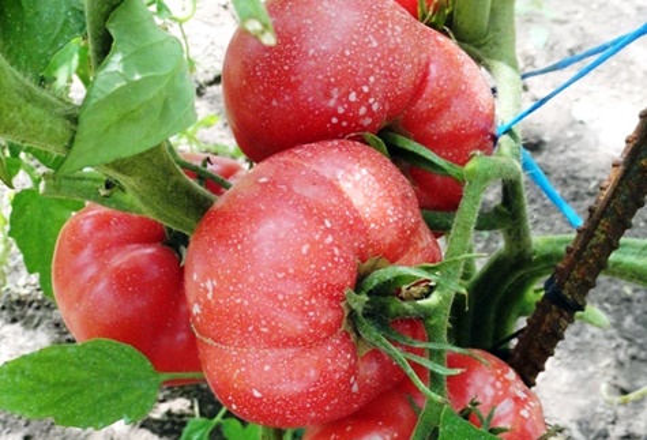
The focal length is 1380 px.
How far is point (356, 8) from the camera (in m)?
0.48
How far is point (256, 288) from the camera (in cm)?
44.0
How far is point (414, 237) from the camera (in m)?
0.47
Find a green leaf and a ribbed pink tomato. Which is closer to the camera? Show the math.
Green leaf: at (38, 230), depth: about 62.9 cm
Ribbed pink tomato: at (300, 282), depth: about 44.0 cm
Compare the depths: 44.0 < 62.9
Answer: ribbed pink tomato
